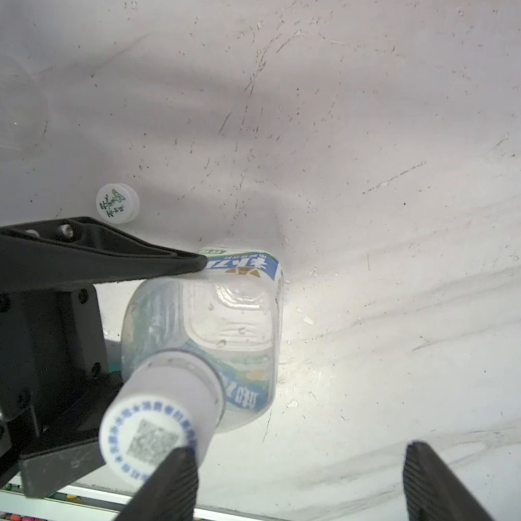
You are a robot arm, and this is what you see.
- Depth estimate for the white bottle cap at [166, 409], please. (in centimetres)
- 9.9 cm.
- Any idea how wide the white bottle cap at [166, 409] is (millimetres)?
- 30 mm.
